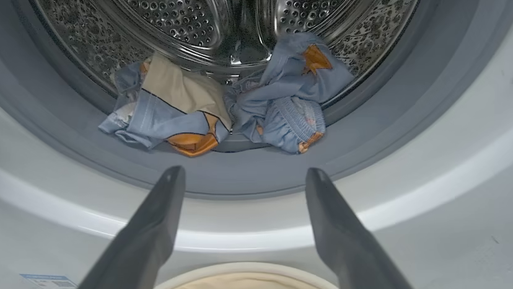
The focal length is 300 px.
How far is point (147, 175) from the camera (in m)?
0.268
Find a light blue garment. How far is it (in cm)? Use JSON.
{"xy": [274, 98], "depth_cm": 30.3}
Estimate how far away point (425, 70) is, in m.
0.207
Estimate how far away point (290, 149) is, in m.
0.295
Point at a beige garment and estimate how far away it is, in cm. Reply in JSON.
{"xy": [183, 88], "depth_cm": 30.1}
